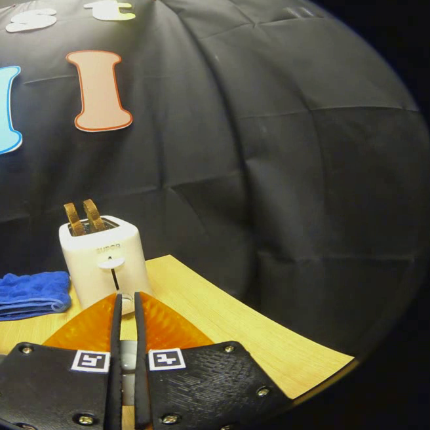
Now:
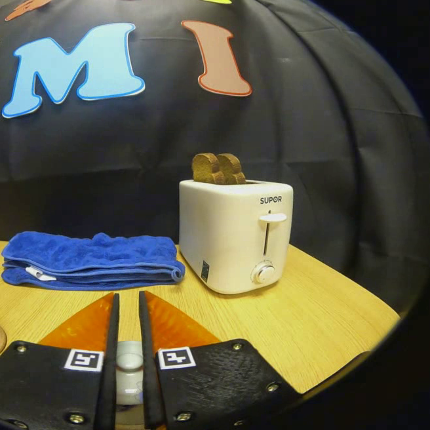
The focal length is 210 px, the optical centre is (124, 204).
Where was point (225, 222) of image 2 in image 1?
[74, 270]
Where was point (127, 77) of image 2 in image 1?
[7, 131]
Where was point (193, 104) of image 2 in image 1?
[70, 147]
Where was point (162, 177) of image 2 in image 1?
[53, 219]
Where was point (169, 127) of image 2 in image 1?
[47, 174]
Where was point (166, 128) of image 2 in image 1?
[45, 175]
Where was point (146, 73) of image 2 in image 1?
[25, 123]
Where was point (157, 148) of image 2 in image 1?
[39, 195]
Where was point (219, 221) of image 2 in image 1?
[71, 269]
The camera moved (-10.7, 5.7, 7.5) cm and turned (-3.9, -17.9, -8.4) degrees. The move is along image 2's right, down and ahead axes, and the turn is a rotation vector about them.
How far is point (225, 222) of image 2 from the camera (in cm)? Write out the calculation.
In image 1: (74, 270)
Lens distortion: too large to triangulate
Depth by eye ≈ 21.5 cm
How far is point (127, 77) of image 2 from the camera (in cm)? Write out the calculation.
In image 1: (7, 131)
Lens distortion: too large to triangulate
Depth by eye ≈ 37.2 cm
